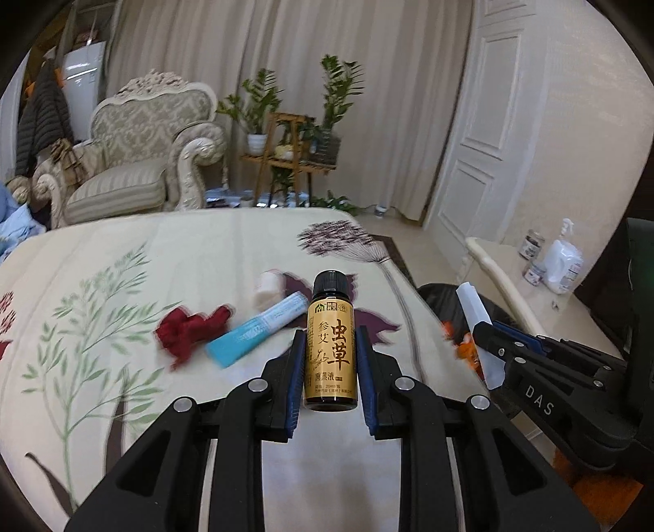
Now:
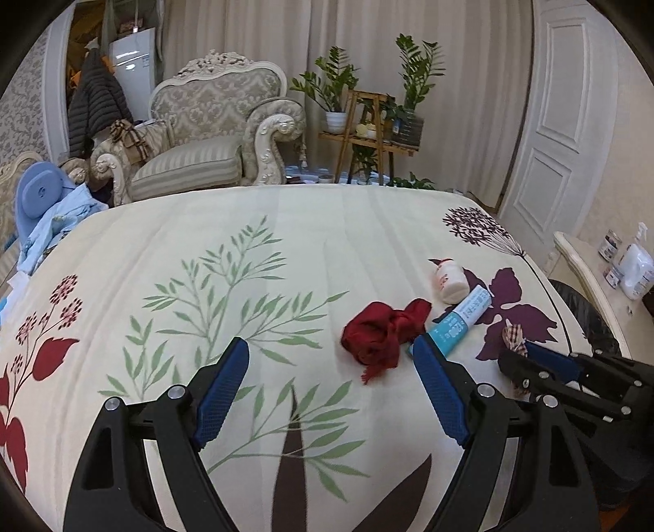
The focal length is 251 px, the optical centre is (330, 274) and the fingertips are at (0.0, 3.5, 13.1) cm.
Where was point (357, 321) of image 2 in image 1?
[163, 323]
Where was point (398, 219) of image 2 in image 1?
[252, 237]
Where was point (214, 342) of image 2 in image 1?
[88, 338]
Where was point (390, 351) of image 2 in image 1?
[181, 347]
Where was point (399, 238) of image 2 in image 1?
[243, 254]
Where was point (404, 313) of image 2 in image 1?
[203, 317]
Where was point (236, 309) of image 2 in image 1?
[106, 316]
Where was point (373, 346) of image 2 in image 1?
[168, 342]
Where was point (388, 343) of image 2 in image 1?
[179, 340]
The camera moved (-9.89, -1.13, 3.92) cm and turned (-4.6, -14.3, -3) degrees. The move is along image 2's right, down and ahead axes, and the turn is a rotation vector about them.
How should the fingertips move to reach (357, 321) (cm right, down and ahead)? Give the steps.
Same point in image 1: (163, 323)
Lens distortion: too large to triangulate
Depth by eye ≈ 14.2 cm
Right of the camera = (x - centre x) × depth / focal length = (357 - 330) × 14.2 / 251 = 1.5 cm
Down from the camera = (y - centre y) × depth / focal length = (321 - 274) × 14.2 / 251 = 2.7 cm
From the fingertips = (right, down, depth) - fingertips = (1.5, 2.7, 14.2) - (0.0, 3.5, 13.1) = (1.5, -0.8, 1.1) cm
Would closing now pinch that exact spot? maybe
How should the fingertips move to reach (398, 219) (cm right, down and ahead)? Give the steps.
Same point in image 1: (252, 237)
Lens distortion: too large to triangulate
Depth by eye ≈ 28.4 cm
Right of the camera ≈ 8.1 cm
Down from the camera ≈ -6.5 cm
From the fingertips = (right, down, depth) - fingertips = (8.1, -6.5, 28.4) - (0.0, 3.5, 13.1) = (8.1, -10.0, 15.3) cm
Would closing now pinch that exact spot? no
